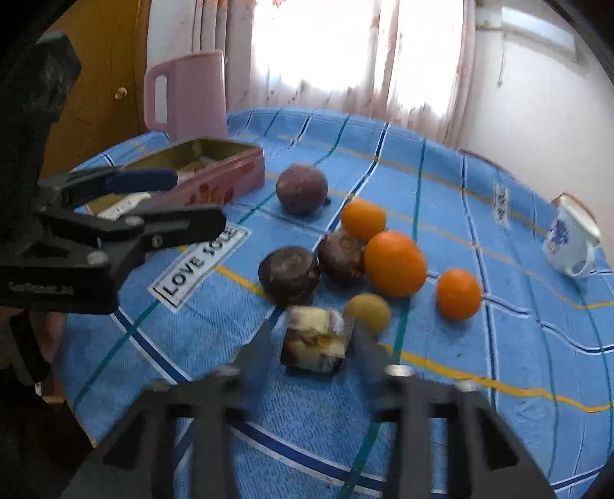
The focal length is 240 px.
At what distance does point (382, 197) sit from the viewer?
26.6 centimetres

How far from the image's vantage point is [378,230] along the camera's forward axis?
0.19 meters

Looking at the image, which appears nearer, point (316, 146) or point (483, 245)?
point (483, 245)

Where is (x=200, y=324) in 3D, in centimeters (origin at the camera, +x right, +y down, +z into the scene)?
(-6.7, 3.7, 13.0)

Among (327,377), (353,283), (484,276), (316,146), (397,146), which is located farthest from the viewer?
(316,146)

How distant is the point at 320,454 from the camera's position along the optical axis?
0.277 ft

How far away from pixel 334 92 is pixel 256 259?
52.41 inches

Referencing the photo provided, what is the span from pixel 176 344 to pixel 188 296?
0.04 metres

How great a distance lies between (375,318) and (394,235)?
0.192 ft

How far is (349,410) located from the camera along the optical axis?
102mm

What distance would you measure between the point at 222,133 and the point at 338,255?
459 mm

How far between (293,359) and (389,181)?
28.6 cm

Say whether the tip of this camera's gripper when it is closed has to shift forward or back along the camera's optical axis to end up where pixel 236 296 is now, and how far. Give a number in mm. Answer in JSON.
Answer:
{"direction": "forward", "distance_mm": 20}

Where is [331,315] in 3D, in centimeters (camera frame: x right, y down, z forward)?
(1.0, 2.4, 10.7)

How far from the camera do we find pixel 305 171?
0.655 ft

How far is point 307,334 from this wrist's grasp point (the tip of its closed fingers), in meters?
0.03

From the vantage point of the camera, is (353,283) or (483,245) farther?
(483,245)

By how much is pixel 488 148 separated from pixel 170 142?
8.422 feet

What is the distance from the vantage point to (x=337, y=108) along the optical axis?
1.15 metres

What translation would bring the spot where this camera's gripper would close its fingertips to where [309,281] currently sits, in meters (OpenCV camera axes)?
(-0.001, -0.026, 0.010)

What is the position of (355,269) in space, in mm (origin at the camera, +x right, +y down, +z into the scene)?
(29, 3, 148)

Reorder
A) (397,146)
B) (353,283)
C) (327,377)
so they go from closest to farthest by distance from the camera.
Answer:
1. (327,377)
2. (353,283)
3. (397,146)

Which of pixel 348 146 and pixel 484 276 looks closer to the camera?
pixel 484 276

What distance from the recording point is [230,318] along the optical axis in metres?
0.14

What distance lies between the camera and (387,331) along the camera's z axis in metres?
0.14

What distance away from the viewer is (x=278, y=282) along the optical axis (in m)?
0.14

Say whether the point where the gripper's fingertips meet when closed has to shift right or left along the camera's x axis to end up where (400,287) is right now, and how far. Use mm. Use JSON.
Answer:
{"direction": "right", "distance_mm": 56}
